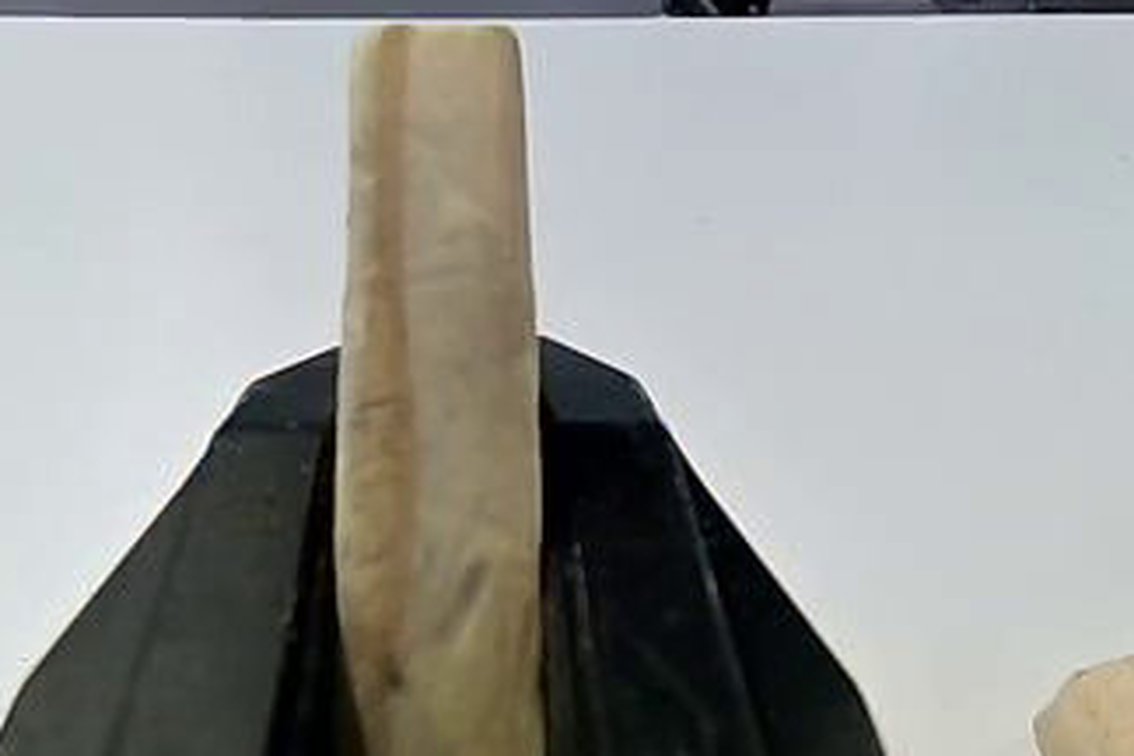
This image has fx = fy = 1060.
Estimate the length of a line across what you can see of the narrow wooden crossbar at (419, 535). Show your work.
Physical size ≈ 1.2 cm
Endpoints: (333, 538), (540, 533)
Size in pixels = √((540 - 333)² + (538 - 533)²) = 207 px
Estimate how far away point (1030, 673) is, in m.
0.17
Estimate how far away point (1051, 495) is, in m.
0.21
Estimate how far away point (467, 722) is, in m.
0.06
